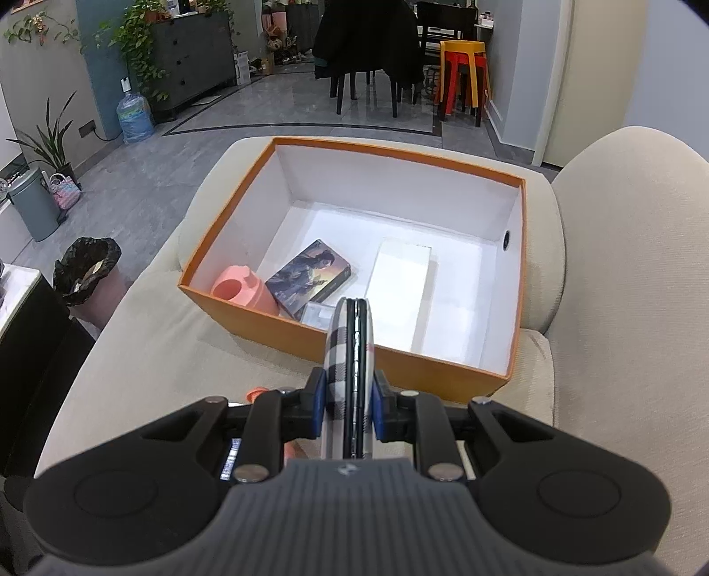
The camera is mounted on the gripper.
Input: Compute the depth difference, the plaid case near (344, 355) minus the spot at pixel (443, 416).
Output: 4.6cm
Input: Between the picture card box near (313, 277) and the pink cup near (242, 293), which is at greater depth?
Output: The picture card box
Input: Depth reading at the white box near (401, 277)?
Output: 35.4cm
Input: distance camera the spot at pixel (539, 256)
Output: 40.0cm
Input: I want to know how far the spot at pixel (591, 309) is from the camera.
Output: 31.2cm
